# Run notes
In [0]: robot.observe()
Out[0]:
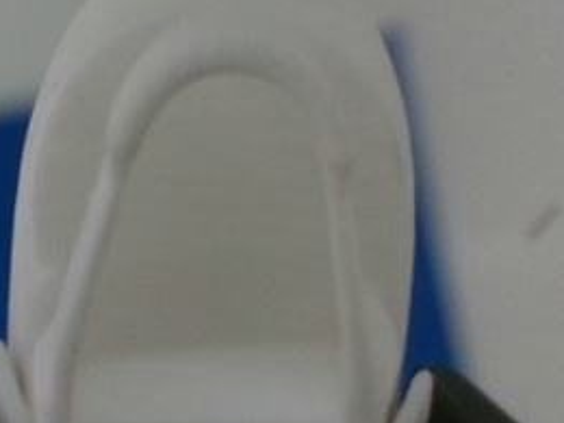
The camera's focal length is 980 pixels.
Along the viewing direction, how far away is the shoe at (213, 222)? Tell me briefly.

About 150 mm.

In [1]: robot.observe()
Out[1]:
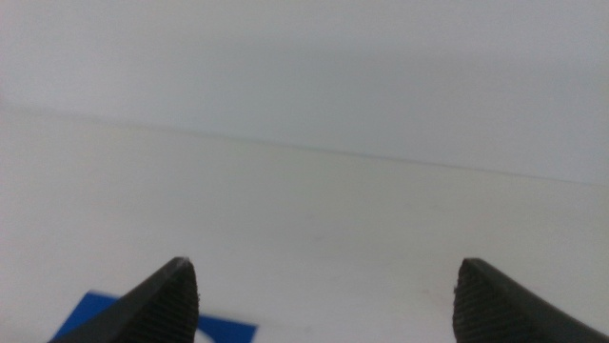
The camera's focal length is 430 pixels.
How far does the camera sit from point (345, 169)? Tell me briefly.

Looks like 611 mm.

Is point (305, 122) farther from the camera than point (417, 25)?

yes

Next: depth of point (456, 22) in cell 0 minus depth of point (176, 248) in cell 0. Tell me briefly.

52 mm, approximately.

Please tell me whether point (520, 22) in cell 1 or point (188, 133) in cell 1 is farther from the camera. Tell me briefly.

The farther one is point (188, 133) in cell 1.

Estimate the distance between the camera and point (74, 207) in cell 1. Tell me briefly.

Close to 571 mm.

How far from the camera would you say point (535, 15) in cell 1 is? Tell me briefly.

The camera is 462 mm from point (535, 15) in cell 1.

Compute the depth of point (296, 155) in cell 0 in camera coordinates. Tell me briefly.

Looks like 157 mm.

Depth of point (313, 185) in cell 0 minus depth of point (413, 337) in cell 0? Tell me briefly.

Depth difference is -52 mm.

